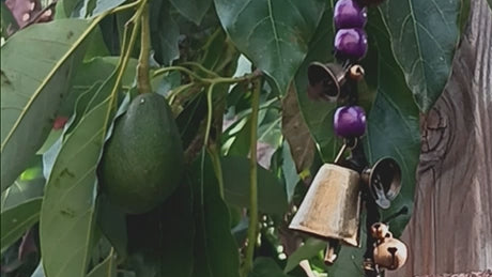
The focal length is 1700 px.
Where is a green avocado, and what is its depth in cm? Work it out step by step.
Pixel: (142, 155)
Edges: (132, 212), (155, 93)
Apparent size = √((155 - 132)² + (212 - 93)²) = 121 px
Physical size ≈ 7.4 cm
Depth = focal length · physical size / apparent size = 1700 · 7.4 / 121 = 104.0 cm
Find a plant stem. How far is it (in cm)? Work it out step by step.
Pixel: (254, 175)
Edges: (245, 274), (258, 79)
Apparent size = √((258 - 245)² + (274 - 79)²) = 195 px
Physical size ≈ 14.7 cm
Depth = focal length · physical size / apparent size = 1700 · 14.7 / 195 = 128.2 cm
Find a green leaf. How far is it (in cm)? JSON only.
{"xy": [74, 201], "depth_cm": 101.4}
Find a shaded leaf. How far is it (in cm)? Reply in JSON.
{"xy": [272, 4], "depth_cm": 106.9}
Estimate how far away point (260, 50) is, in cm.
105.0
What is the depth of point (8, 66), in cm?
95.3
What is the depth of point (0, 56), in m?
0.950
